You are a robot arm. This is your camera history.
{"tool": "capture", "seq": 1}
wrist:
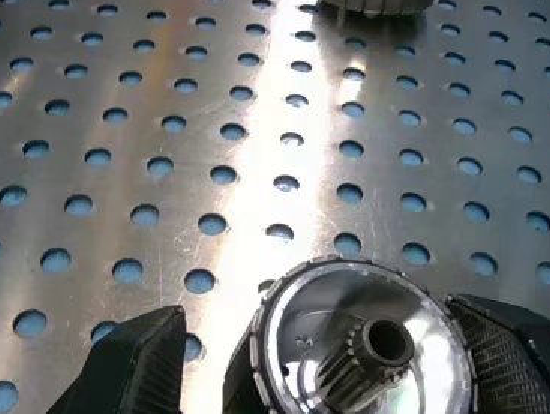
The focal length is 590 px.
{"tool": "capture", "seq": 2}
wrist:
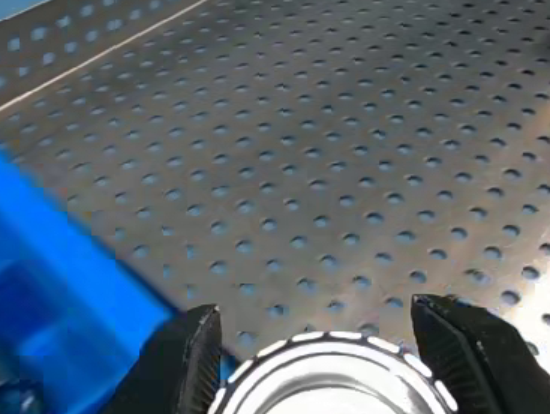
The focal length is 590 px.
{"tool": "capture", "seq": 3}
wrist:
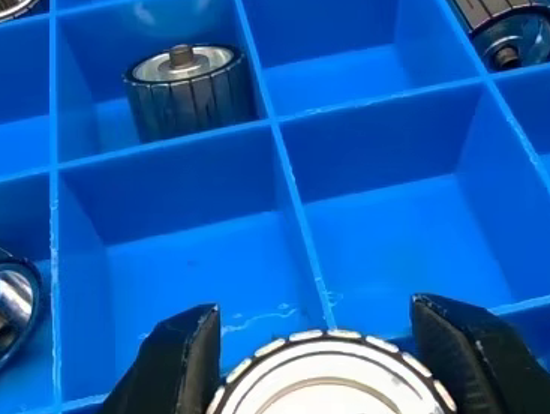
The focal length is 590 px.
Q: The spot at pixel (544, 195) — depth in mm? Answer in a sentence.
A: That's 123 mm.
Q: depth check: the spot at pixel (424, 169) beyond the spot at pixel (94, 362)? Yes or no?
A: Yes.
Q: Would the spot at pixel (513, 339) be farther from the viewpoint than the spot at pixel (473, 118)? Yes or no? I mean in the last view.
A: No.
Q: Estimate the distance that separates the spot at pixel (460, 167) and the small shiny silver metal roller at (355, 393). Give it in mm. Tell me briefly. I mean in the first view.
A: Roughly 85 mm.
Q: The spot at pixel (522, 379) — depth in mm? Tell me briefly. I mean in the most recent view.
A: Looks like 77 mm.
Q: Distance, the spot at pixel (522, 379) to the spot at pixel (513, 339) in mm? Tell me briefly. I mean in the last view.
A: Looks like 10 mm.
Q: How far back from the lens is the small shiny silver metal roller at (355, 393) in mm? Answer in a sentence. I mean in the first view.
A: That's 81 mm.
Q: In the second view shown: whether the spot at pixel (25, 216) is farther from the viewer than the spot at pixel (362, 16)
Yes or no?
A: No.
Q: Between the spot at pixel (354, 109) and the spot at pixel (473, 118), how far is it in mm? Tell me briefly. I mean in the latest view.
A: Approximately 32 mm.
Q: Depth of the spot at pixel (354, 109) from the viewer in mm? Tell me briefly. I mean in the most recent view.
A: Estimated at 140 mm.
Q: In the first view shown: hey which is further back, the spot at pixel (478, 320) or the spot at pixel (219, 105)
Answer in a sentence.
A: The spot at pixel (219, 105) is further away.
